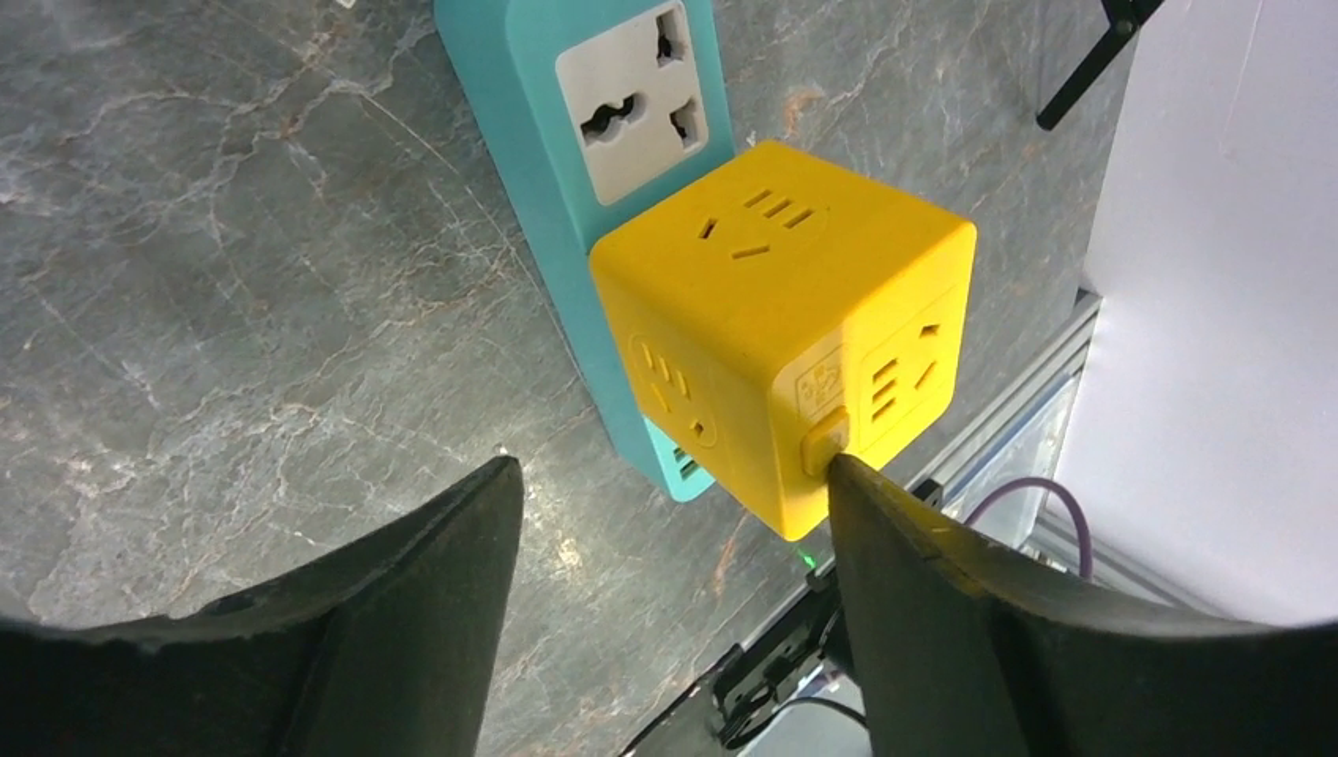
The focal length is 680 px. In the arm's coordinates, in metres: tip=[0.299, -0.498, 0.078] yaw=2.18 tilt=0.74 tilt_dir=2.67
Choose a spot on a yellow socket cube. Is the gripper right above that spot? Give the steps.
Yellow socket cube: pixel (783, 283)
Spot straight below the gripper: (522, 348)
Gap right in the image ≈ 0.018 m
Gap up in the image ≈ 0.043 m
Image right, in the arm's axes = (cos(yaw), sin(yaw)) = (cos(2.18), sin(2.18)) = (-0.572, 0.820)
Image up, in the arm's axes = (-sin(yaw), cos(yaw)) = (-0.820, -0.572)
Move = gap right * image right + gap up * image up = 0.018 * (-0.572, 0.820) + 0.043 * (-0.820, -0.572) = (-0.046, -0.010) m
New position = tip + move = (0.299, -0.498) + (-0.046, -0.010) = (0.253, -0.508) m
Distance to move = sqrt((-0.046)^2 + (-0.010)^2) = 0.047 m
Lined up (within 0.02 m)? 0.047 >= 0.02, so no
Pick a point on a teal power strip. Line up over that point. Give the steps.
Teal power strip: pixel (508, 38)
Spot straight below the gripper: (522, 348)
Gap right in the image ≈ -0.010 m
Gap up in the image ≈ 0.082 m
Image right, in the arm's axes = (cos(yaw), sin(yaw)) = (cos(2.18), sin(2.18)) = (-0.572, 0.820)
Image up, in the arm's axes = (-sin(yaw), cos(yaw)) = (-0.820, -0.572)
Move = gap right * image right + gap up * image up = -0.010 * (-0.572, 0.820) + 0.082 * (-0.820, -0.572) = (-0.062, -0.055) m
New position = tip + move = (0.299, -0.498) + (-0.062, -0.055) = (0.237, -0.553) m
Distance to move = sqrt((-0.062)^2 + (-0.055)^2) = 0.083 m
Lined up before the move (within 0.02 m)? 0.083 >= 0.02, so no
